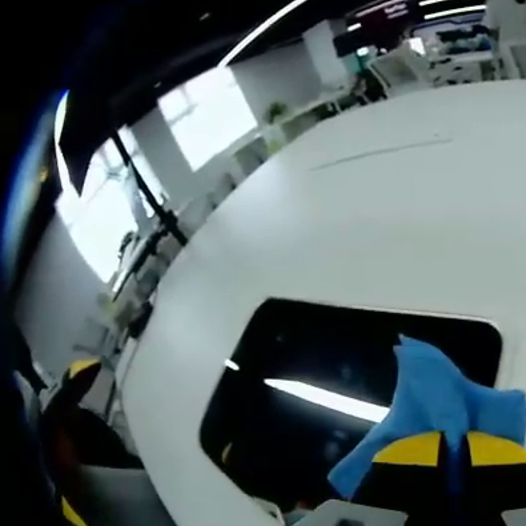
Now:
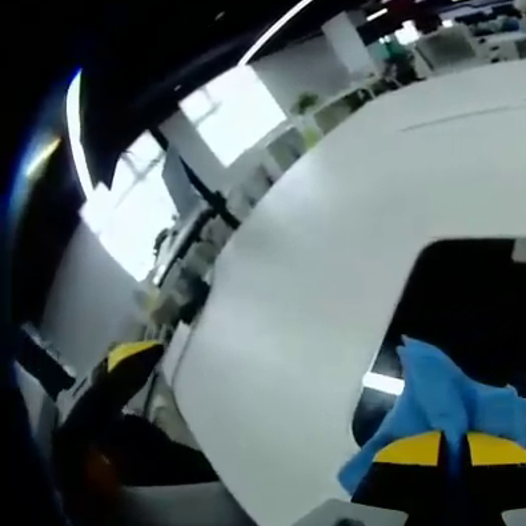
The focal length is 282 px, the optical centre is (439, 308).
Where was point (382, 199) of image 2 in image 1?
[262, 248]
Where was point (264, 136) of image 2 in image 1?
[233, 142]
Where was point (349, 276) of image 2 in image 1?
[222, 319]
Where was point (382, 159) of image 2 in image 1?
[282, 202]
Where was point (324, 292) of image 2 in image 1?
[208, 329]
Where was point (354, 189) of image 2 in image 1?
[253, 233]
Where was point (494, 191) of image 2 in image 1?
[326, 249]
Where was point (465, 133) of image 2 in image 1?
[345, 179]
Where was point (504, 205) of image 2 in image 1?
[323, 265]
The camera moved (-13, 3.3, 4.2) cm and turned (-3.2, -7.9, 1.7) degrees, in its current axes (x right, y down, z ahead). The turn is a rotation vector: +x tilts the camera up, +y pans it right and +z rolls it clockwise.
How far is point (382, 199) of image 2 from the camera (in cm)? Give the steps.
In image 1: (262, 248)
Lens distortion: too large to triangulate
Estimated depth ≈ 30.1 cm
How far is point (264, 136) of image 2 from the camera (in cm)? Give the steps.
In image 1: (233, 142)
Lens distortion: too large to triangulate
Estimated depth ≈ 331.7 cm
